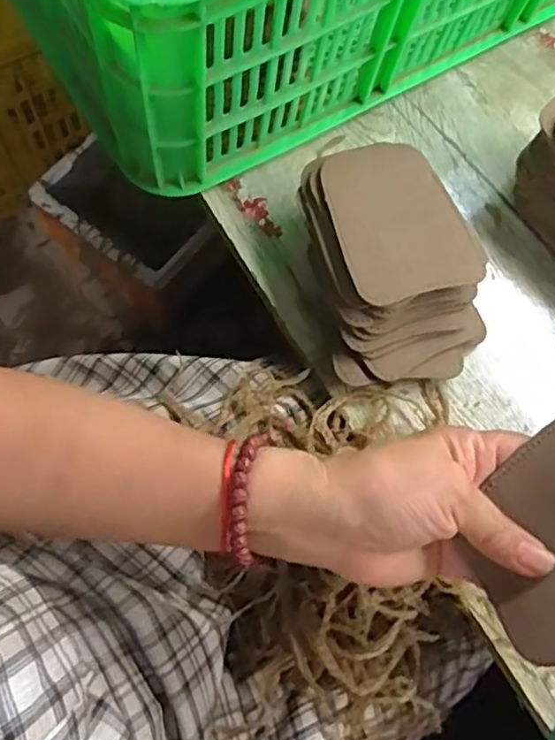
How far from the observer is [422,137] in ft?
1.730

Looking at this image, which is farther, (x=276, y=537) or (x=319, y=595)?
(x=319, y=595)

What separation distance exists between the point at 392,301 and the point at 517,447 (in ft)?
0.386

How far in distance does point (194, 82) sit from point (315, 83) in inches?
4.70

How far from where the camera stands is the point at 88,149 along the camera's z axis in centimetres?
94.6

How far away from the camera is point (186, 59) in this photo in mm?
339

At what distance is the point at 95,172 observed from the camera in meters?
0.985

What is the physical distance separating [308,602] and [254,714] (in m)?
0.077

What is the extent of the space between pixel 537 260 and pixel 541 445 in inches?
8.87

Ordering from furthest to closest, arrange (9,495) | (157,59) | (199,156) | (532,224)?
(532,224), (199,156), (157,59), (9,495)

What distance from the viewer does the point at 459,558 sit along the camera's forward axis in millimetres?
331

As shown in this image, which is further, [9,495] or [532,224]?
[532,224]

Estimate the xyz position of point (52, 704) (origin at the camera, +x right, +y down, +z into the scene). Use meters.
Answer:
(-0.082, 0.117, 0.238)

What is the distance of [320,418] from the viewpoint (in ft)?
1.407

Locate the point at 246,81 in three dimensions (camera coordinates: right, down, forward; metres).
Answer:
(-0.023, -0.202, 0.410)

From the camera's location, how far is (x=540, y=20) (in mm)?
569

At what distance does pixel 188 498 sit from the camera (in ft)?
0.993

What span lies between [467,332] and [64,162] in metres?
0.741

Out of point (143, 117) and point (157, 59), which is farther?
point (143, 117)

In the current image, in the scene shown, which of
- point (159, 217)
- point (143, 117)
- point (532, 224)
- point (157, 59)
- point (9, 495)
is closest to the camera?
point (9, 495)

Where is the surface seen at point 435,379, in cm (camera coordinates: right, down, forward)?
(10.9, 0.2, 45.1)

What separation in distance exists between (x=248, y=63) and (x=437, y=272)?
182mm

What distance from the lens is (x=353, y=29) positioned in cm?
42.2
